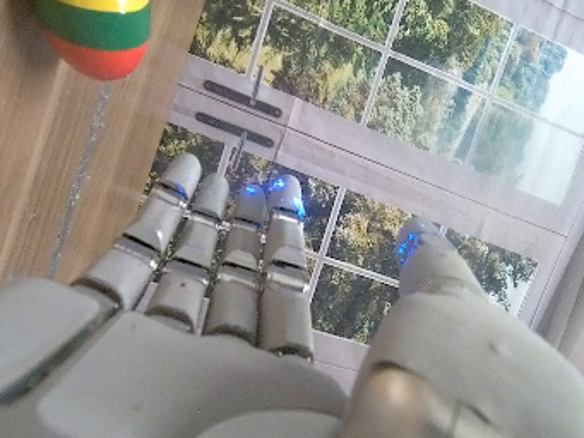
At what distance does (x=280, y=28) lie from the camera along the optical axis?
60.9 cm

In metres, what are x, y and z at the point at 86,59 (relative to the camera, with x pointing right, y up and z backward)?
(-0.108, 0.077, -0.207)

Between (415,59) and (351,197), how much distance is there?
230 mm

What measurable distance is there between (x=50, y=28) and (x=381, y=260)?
0.560 metres

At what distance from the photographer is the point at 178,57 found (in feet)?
1.780

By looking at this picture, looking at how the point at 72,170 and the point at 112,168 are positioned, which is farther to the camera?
the point at 112,168

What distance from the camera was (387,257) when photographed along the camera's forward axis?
0.662 meters

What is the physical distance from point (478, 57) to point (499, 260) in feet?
1.069

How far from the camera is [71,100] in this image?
0.281m

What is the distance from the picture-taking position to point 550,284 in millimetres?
708

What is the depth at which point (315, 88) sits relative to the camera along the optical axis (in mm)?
622

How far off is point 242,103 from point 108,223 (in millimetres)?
265

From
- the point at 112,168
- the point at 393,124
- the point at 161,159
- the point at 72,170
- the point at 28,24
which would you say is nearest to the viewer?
the point at 28,24

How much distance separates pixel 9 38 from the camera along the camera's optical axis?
0.199 m

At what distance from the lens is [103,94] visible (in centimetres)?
33.5

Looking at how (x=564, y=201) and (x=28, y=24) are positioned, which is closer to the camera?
(x=28, y=24)

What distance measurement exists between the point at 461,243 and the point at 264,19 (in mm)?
475

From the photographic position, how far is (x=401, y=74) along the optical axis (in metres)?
0.640

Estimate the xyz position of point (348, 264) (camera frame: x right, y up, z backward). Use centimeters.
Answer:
(9.7, -7.3, -65.2)

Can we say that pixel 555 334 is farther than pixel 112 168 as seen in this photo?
Yes

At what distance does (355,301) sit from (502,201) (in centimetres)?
30.8

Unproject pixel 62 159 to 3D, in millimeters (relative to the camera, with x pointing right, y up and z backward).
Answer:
(-175, 41, -296)

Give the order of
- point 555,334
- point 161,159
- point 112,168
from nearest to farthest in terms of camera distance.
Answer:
point 112,168, point 161,159, point 555,334
